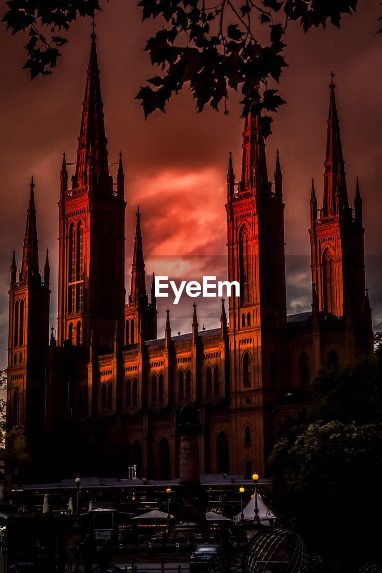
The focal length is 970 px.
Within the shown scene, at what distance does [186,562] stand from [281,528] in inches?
891

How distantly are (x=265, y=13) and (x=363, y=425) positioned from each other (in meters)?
28.2

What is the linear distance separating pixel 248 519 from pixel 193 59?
54841mm

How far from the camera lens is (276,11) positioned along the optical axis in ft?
38.7

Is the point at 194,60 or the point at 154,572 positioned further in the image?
the point at 154,572

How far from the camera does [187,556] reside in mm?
43750

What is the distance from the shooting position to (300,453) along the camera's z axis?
36.6 metres

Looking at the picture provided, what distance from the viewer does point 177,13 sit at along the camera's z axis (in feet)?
39.3

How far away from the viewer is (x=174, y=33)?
38.4 feet

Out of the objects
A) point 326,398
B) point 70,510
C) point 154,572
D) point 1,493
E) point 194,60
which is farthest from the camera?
point 1,493

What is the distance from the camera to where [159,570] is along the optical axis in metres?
38.2

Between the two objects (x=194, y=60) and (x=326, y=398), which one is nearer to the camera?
(x=194, y=60)

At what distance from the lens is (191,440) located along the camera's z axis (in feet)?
165

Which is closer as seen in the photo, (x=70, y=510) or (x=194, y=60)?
(x=194, y=60)

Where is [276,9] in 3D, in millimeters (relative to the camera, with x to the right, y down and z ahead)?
(1020, -3325, 11594)

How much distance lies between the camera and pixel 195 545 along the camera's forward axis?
44.9m

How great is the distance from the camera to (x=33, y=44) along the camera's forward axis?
12.9 meters

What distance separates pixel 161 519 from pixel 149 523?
64.0 inches

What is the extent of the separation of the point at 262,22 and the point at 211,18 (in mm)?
669

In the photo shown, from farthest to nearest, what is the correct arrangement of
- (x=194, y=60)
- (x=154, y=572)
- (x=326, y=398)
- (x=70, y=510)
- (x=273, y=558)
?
(x=326, y=398) → (x=70, y=510) → (x=154, y=572) → (x=273, y=558) → (x=194, y=60)

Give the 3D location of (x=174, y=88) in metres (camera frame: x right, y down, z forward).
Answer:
(-0.20, -2.41, 11.75)

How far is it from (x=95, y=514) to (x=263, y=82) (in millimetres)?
53487

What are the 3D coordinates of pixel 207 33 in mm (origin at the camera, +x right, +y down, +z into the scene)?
(203, -3184, 12164)
